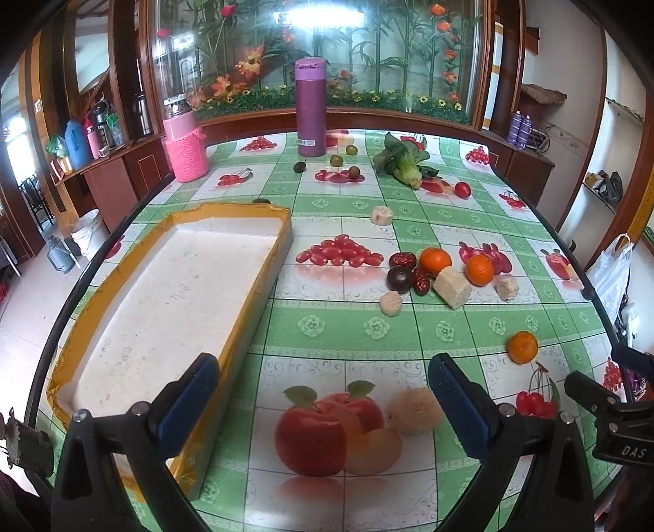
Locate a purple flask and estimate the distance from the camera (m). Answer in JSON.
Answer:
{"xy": [310, 112], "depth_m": 0.421}

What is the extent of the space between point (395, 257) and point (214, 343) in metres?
0.198

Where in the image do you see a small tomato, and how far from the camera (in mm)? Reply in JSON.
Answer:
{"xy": [462, 190], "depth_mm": 380}

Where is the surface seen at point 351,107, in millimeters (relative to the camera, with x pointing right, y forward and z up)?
(146, 1050, 885)

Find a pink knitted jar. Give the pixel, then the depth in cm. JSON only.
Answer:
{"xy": [185, 147], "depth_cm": 38.0}

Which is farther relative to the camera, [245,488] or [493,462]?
[245,488]

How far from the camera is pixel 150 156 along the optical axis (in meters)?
1.052

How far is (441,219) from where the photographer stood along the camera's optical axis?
0.337 meters

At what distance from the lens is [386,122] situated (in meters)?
1.048

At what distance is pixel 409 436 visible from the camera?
0.500ft

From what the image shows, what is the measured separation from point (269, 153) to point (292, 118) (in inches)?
28.80

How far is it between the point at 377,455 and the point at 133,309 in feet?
0.918

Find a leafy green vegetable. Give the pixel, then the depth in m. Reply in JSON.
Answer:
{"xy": [403, 163], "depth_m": 0.393}

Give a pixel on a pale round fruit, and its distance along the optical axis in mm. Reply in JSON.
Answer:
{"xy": [415, 411], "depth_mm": 140}

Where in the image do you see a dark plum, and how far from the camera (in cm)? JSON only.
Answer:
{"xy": [399, 279], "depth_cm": 23.4}

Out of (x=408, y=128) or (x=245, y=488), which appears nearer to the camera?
(x=245, y=488)

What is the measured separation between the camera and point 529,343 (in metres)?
0.169

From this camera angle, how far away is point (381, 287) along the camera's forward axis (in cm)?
24.9

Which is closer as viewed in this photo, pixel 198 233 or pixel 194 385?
pixel 194 385

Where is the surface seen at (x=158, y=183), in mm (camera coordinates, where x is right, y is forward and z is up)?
(-356, 430, 213)

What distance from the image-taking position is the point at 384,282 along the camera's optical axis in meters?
0.254

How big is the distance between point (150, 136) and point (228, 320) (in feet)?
4.972

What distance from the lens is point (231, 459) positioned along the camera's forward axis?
13.9cm
